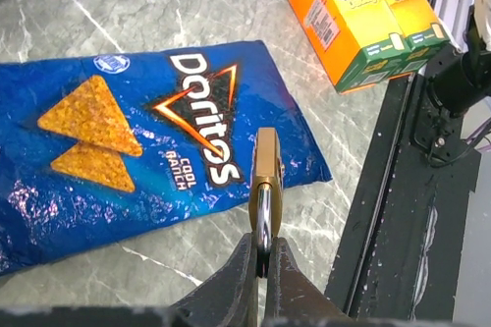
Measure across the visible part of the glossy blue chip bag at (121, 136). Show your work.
True size ~ 15.7 cm
Opposite edges: (97, 57), (151, 229)
Size in the image = sqrt((151 - 97)**2 + (229 - 57)**2) = 180 px
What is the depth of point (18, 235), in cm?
27.5
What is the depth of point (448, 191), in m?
0.483
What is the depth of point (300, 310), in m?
0.080
